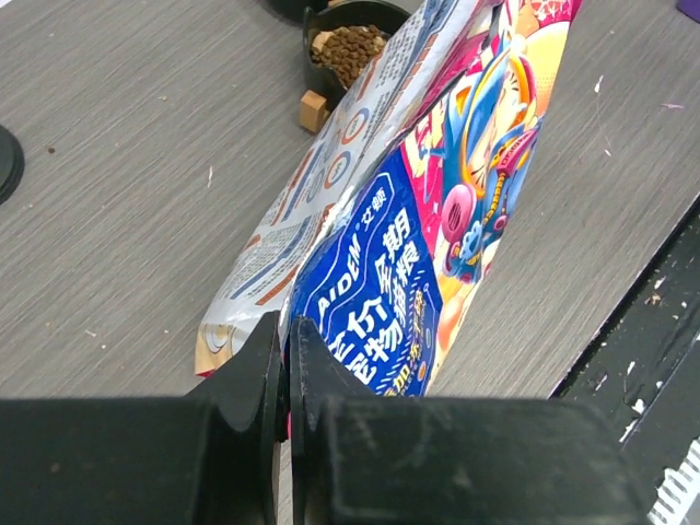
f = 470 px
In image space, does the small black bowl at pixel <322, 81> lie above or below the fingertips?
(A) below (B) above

B

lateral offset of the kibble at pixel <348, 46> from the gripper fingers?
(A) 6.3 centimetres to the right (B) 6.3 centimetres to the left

A

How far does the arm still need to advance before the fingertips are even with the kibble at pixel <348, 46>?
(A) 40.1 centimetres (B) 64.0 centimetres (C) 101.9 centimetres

A

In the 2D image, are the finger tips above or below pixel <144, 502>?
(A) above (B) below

A

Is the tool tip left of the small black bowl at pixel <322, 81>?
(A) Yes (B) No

A

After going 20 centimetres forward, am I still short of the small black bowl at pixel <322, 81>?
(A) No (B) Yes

B

